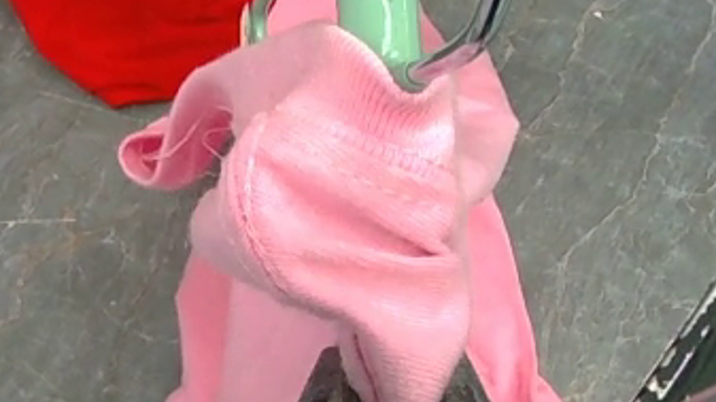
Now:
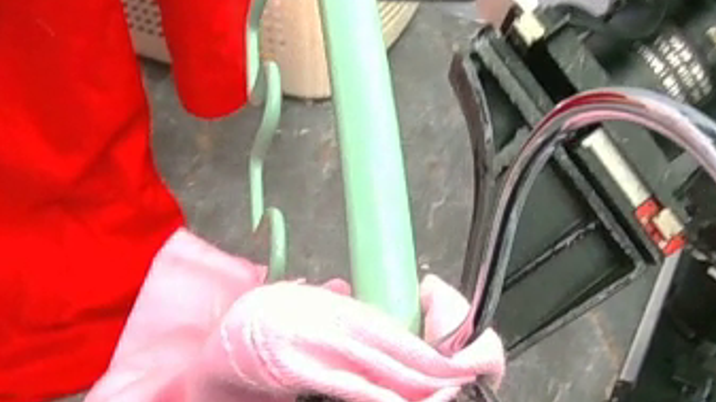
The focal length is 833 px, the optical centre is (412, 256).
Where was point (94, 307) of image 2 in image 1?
[239, 4]
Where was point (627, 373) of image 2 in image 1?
out of view
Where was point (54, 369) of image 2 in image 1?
[196, 65]
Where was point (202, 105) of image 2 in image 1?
out of view
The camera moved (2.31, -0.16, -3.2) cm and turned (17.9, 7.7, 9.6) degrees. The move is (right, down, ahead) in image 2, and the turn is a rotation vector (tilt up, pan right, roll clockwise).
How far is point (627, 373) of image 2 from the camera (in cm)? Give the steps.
Same point in image 1: out of view, so can't triangulate
Depth ≈ 54.3 cm
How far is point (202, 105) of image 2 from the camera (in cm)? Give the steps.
Same point in image 1: out of view, so can't triangulate
Depth ≈ 53.6 cm
